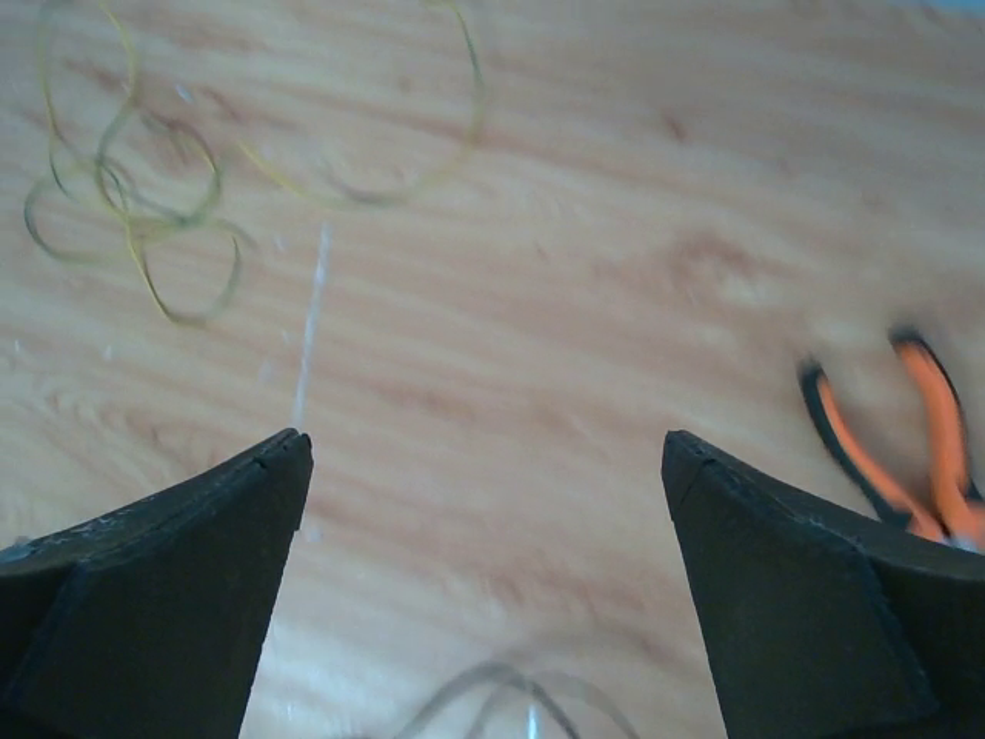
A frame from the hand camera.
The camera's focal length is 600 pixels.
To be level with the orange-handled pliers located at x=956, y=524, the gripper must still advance 33 millimeters.
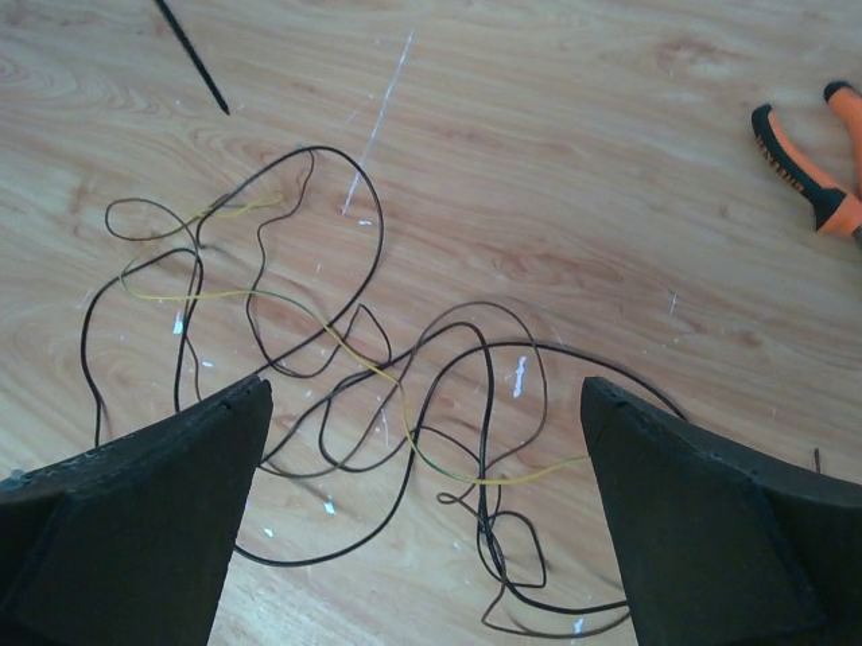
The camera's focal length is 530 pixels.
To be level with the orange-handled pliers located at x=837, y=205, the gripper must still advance 157 millimeters.
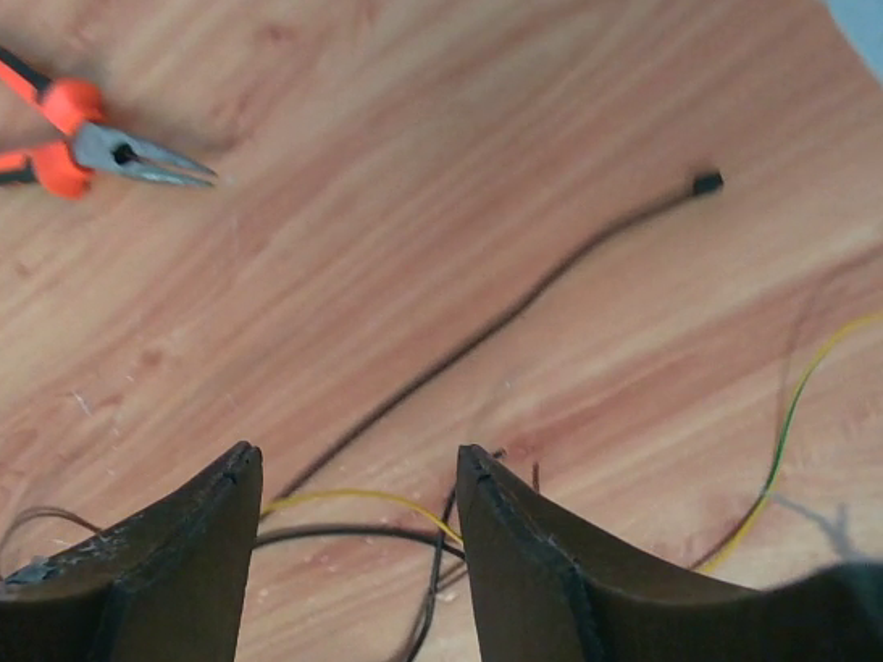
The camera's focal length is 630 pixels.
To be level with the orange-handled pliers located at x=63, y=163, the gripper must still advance 151 millimeters.
